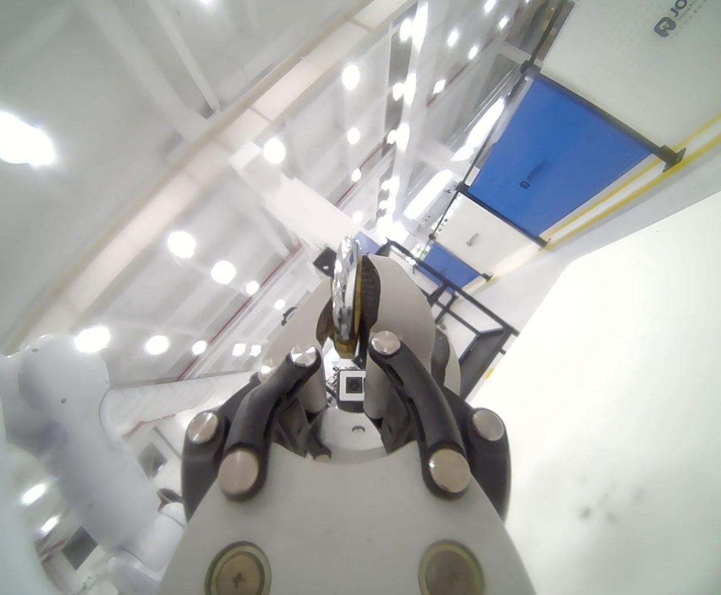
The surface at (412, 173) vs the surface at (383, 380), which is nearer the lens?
the surface at (383, 380)
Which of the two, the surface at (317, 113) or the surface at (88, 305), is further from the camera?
the surface at (317, 113)
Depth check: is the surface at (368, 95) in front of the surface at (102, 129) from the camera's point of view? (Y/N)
N
